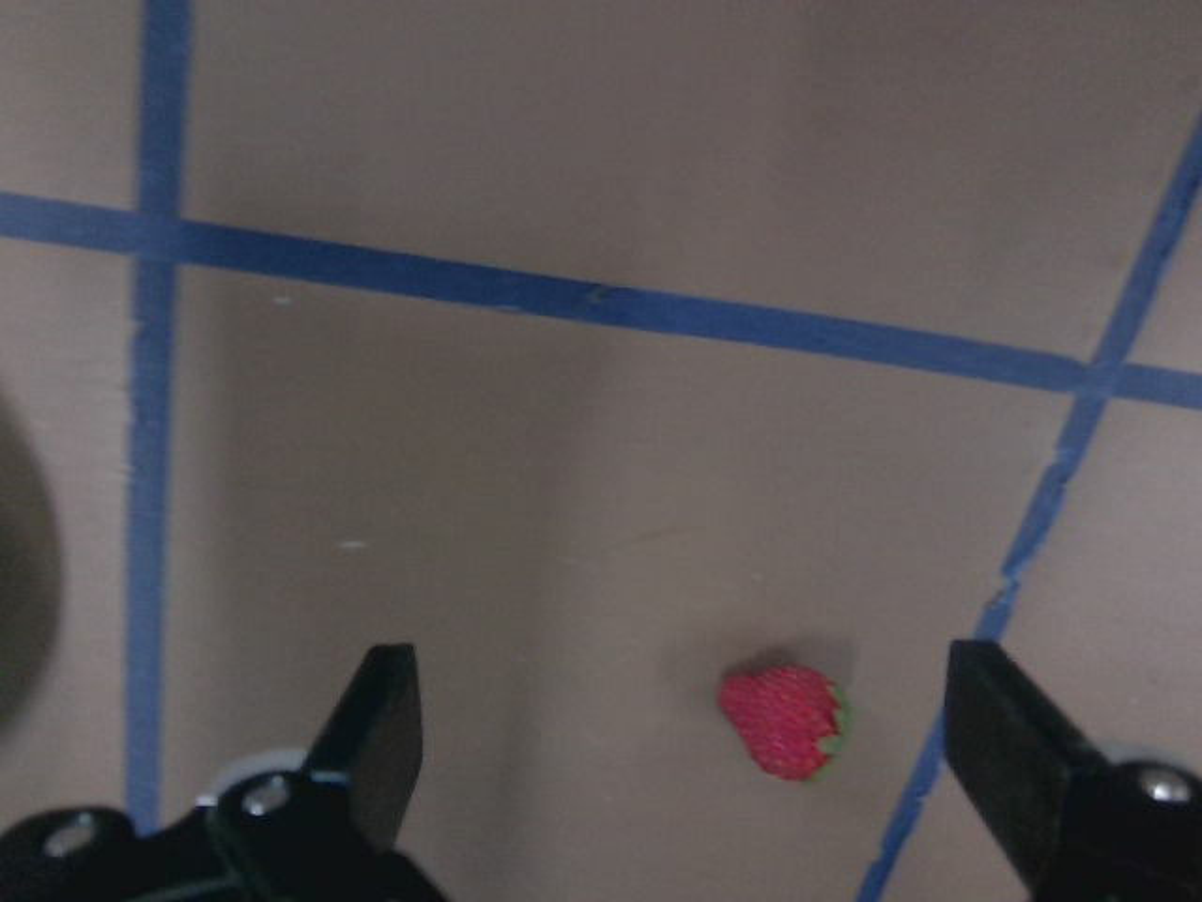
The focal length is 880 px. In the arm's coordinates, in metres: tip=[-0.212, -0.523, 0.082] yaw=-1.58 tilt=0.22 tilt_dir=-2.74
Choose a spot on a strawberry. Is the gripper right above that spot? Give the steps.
Strawberry: at (785, 713)
Spot straight below the gripper: (637, 473)
Offset right in the picture ≈ 0.042 m
Offset up in the picture ≈ -0.079 m
Picture right, in the arm's axes = (cos(yaw), sin(yaw)) = (cos(-1.58), sin(-1.58)) = (-0.009, -1.000)
Picture up, in the arm's axes = (-sin(yaw), cos(yaw)) = (1.000, -0.009)
Move = offset right × picture right + offset up × picture up = 0.042 × (-0.009, -1.000) + (-0.079) × (1.000, -0.009) = (-0.079, -0.041) m
Goal = tip + move = (-0.212, -0.523) + (-0.079, -0.041) = (-0.291, -0.564) m
Length of the move = √((-0.079)² + (-0.041)²) = 0.089 m
Lined up (within 0.02 m)? 0.089 ≥ 0.02, so no
